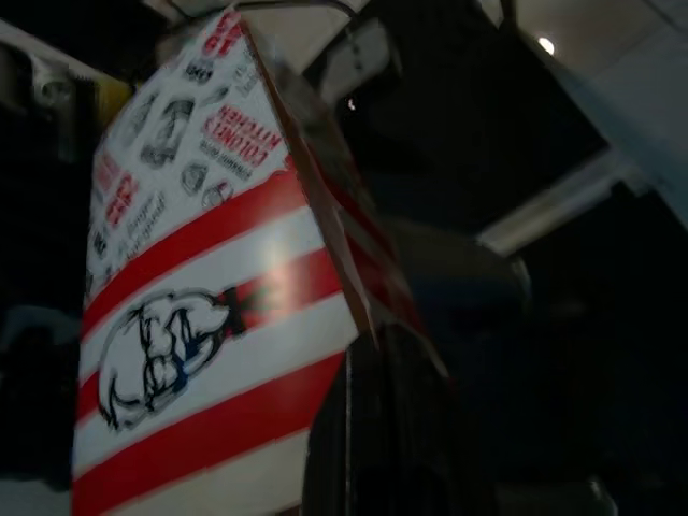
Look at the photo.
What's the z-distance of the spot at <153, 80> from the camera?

7.3 inches

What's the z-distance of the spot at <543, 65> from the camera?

34.8 inches

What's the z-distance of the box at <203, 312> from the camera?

5.0 inches

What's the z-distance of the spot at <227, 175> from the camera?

5.6 inches

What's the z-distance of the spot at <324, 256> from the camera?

4.8 inches

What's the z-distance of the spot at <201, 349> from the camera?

4.8 inches

